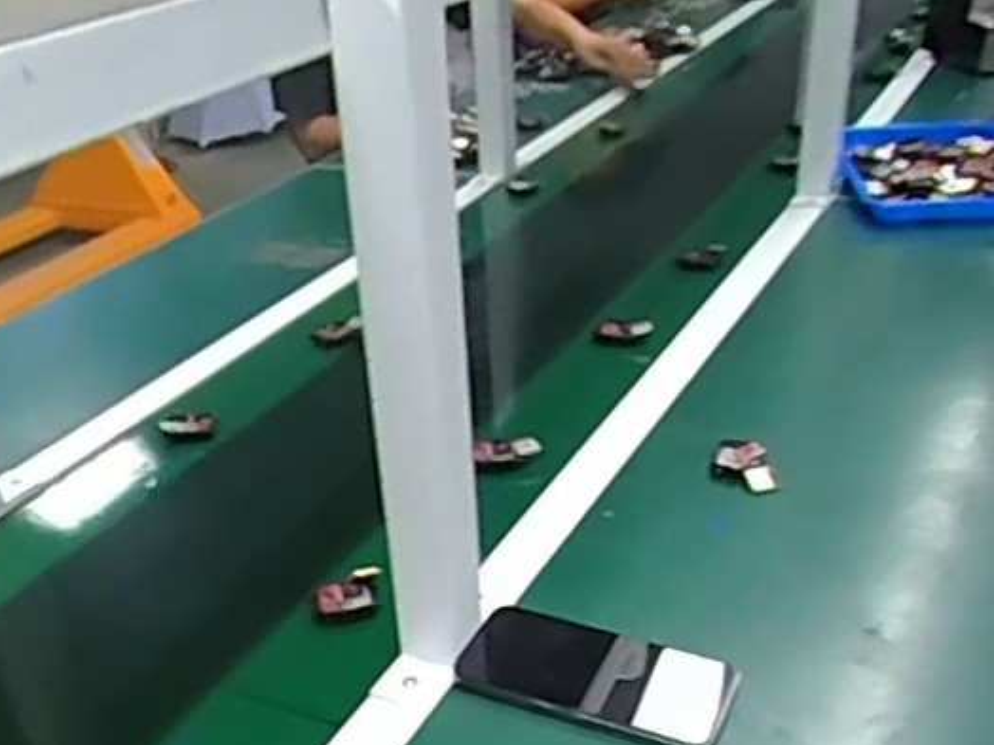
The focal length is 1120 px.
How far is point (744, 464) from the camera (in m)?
0.844
